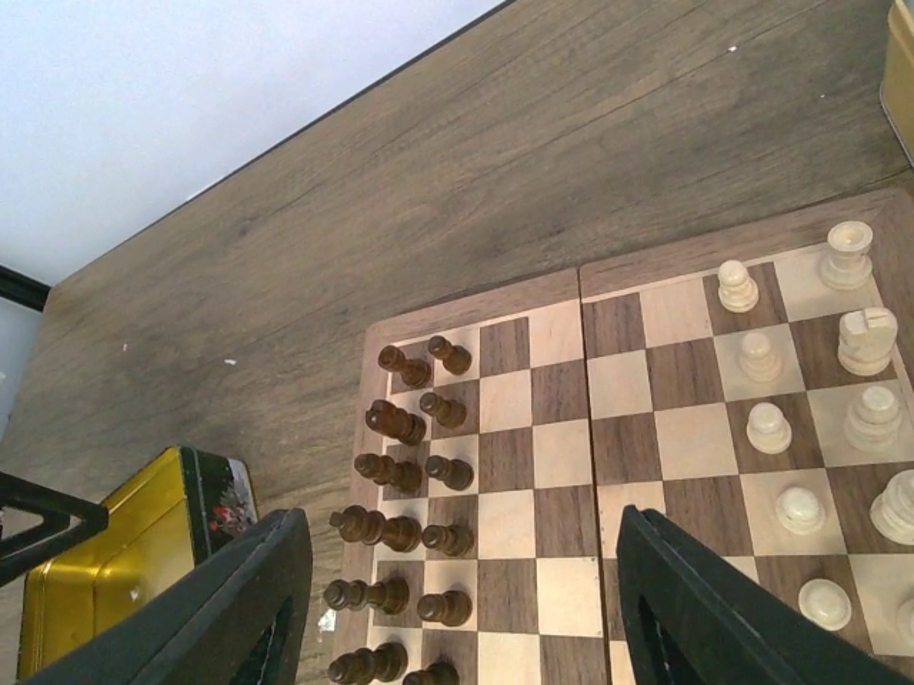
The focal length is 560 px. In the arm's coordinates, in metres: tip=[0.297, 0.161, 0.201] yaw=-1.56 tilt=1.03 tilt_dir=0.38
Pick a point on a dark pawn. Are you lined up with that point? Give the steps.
Dark pawn: at (454, 357)
Where the gripper would land, going straight down: (686, 601)
Gap right in the image ≈ -0.092 m
Gap up in the image ≈ 0.120 m
Image right, in the arm's axes = (cos(yaw), sin(yaw)) = (cos(-1.56), sin(-1.56)) = (0.011, -1.000)
Image up, in the arm's axes = (-sin(yaw), cos(yaw)) = (1.000, 0.011)
Move = gap right * image right + gap up * image up = -0.092 * (0.011, -1.000) + 0.120 * (1.000, 0.011) = (0.119, 0.093) m
New position = tip + move = (0.297, 0.161) + (0.119, 0.093) = (0.416, 0.254) m
Distance to move = sqrt(0.119^2 + 0.093^2) = 0.151 m
Lined up (within 0.02 m)? 0.151 >= 0.02, so no
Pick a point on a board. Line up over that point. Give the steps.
Board: at (607, 398)
Where the gripper would land, going straight down: (686, 601)
Gap right in the image ≈ -0.015 m
Gap up in the image ≈ 0.085 m
Image right, in the arm's axes = (cos(yaw), sin(yaw)) = (cos(-1.56), sin(-1.56)) = (0.011, -1.000)
Image up, in the arm's axes = (-sin(yaw), cos(yaw)) = (1.000, 0.011)
Move = gap right * image right + gap up * image up = -0.015 * (0.011, -1.000) + 0.085 * (1.000, 0.011) = (0.085, 0.016) m
New position = tip + move = (0.297, 0.161) + (0.085, 0.016) = (0.382, 0.177) m
Distance to move = sqrt(0.085^2 + 0.016^2) = 0.086 m
Lined up before the move (within 0.02 m)? 0.086 >= 0.02, so no
